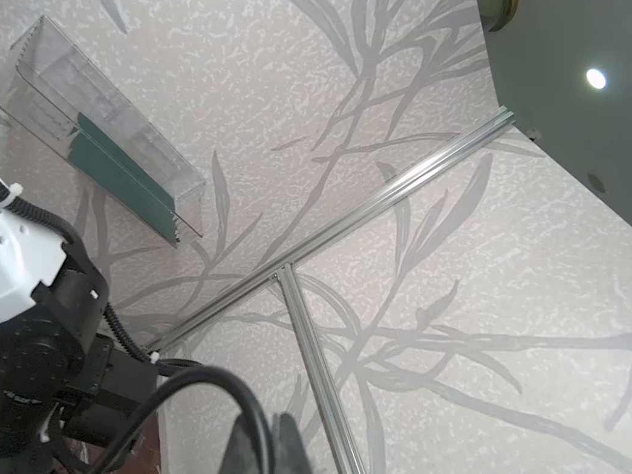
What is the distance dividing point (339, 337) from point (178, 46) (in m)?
0.585

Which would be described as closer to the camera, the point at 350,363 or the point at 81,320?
the point at 81,320

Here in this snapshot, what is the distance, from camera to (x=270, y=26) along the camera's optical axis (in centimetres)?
58.5

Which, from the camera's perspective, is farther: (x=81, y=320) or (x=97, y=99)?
(x=97, y=99)

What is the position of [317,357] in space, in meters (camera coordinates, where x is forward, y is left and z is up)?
(0.830, 0.004, -0.216)

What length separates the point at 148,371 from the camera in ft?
1.164

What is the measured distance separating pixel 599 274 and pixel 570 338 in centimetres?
10.6

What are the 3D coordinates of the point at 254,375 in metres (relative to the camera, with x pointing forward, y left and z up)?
(0.892, 0.137, -0.273)

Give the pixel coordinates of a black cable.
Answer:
[208, 370]

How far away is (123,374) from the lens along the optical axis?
1.108 ft

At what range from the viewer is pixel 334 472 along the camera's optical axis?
749 millimetres

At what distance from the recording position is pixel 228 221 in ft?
2.738

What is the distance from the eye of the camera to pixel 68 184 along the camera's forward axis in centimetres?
64.6

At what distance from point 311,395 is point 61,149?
612 millimetres

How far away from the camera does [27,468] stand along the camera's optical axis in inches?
14.02

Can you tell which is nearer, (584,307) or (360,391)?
(584,307)

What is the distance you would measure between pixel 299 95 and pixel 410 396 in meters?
0.516

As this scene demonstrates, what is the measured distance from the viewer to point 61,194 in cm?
65.7
